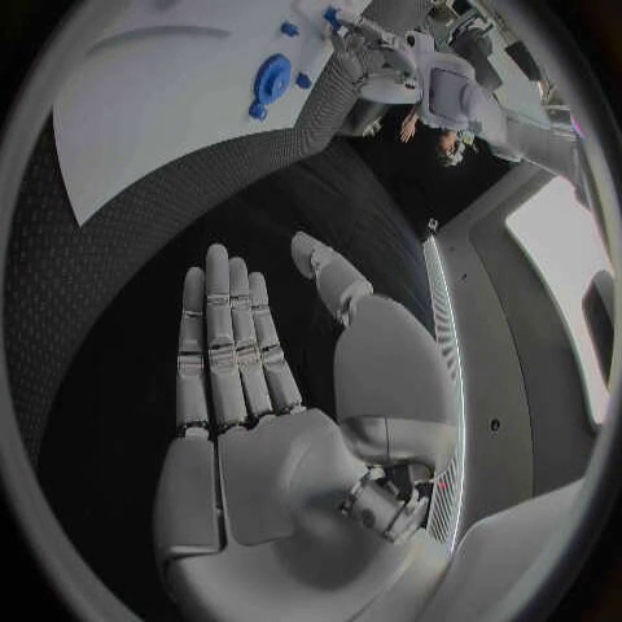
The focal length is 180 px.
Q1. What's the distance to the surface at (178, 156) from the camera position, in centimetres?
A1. ~13.0 cm.

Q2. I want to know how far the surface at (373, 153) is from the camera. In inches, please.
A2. ~85.1 in.

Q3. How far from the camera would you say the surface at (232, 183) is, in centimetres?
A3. ~27.7 cm.

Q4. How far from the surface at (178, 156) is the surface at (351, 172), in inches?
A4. ~84.5 in.

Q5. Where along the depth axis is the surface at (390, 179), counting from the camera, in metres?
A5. ~2.279 m.

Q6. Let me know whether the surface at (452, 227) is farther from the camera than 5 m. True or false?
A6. False.

